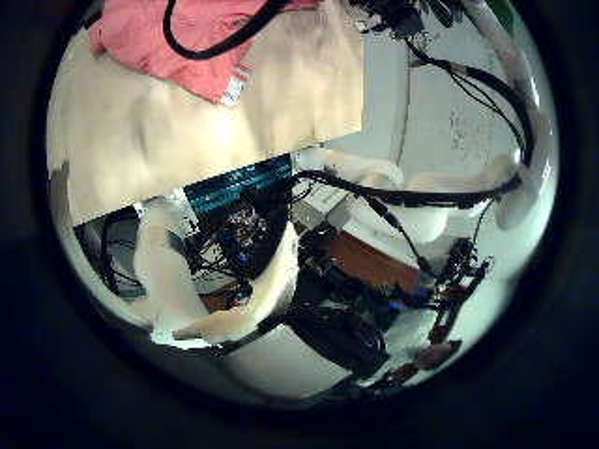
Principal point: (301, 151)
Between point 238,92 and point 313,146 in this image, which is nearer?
point 238,92

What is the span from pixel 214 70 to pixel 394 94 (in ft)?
3.533

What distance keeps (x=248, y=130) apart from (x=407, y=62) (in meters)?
1.087

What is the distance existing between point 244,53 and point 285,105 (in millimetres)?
159

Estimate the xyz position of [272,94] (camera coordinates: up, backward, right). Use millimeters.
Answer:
(136, -319, -70)

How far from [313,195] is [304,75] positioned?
112.1cm

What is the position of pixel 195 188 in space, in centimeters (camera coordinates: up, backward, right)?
(-8.8, -28.5, -25.6)

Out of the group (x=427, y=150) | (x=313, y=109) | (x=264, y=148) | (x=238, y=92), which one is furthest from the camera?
(x=427, y=150)

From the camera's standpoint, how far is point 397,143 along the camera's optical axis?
0.947 meters

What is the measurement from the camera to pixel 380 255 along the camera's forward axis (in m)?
1.090

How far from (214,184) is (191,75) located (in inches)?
10.09

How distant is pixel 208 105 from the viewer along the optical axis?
0.232m

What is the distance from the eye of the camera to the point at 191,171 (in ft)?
0.771

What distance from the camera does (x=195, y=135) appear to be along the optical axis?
228 millimetres

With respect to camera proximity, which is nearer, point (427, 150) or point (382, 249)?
point (427, 150)

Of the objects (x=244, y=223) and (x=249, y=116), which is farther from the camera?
(x=244, y=223)

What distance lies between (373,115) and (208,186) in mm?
1126

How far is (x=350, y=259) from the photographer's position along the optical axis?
116.9 cm

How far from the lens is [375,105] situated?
3.213 ft

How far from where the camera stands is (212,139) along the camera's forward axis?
0.253 meters

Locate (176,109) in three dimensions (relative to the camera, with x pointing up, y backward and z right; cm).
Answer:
(7.5, -19.2, -22.2)

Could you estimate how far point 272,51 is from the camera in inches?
11.26

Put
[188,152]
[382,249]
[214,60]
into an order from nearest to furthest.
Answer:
[214,60] < [188,152] < [382,249]
